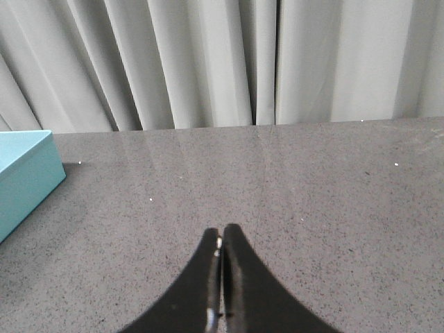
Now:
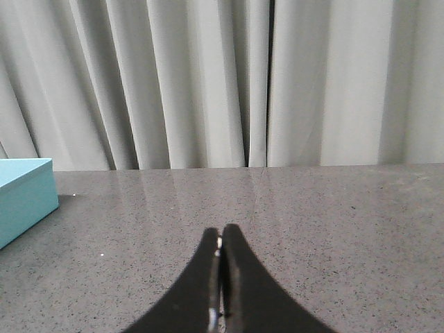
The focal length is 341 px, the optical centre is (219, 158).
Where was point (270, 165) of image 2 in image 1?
[278, 122]
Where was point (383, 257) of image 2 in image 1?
[399, 231]
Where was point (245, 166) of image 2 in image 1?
[253, 124]
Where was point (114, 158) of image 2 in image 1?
[115, 118]
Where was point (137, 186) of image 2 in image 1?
[143, 151]
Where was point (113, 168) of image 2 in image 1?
[115, 129]
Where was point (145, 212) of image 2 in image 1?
[154, 182]
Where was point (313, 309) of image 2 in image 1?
[330, 292]
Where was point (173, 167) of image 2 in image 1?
[177, 126]
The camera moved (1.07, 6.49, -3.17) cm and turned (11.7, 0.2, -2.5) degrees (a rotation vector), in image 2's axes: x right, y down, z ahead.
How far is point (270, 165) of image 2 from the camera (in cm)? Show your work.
In image 1: (278, 122)
Lens distortion: small
With the camera's turn undone = (278, 122) rotated by (-11.7, -0.2, 2.5) degrees = (277, 194)
Parallax in y = 194 - 165 = 29 px
Pixels from centre = 194 - 158 = 36 px
Depth = (focal length · move down - pixels from centre · move ahead) / parallax = (341 · 6.49 - 36 · (-3.17)) / 29 = (2213.09 - (-114.12)) / 29 = 2327.21 / 29 = 80.2 cm
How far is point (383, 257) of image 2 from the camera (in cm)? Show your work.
In image 1: (399, 231)
Lens distortion: small
With the camera's turn undone = (399, 231) rotated by (-11.7, -0.2, 2.5) degrees = (405, 317)
Parallax in y = 317 - 257 = 60 px
Pixels from centre = 317 - 158 = 159 px
Depth = (focal length · move down - pixels from centre · move ahead) / parallax = (341 · 6.49 - 159 · (-3.17)) / 60 = (2213.09 - (-504.03)) / 60 = 2717.12 / 60 = 45.3 cm
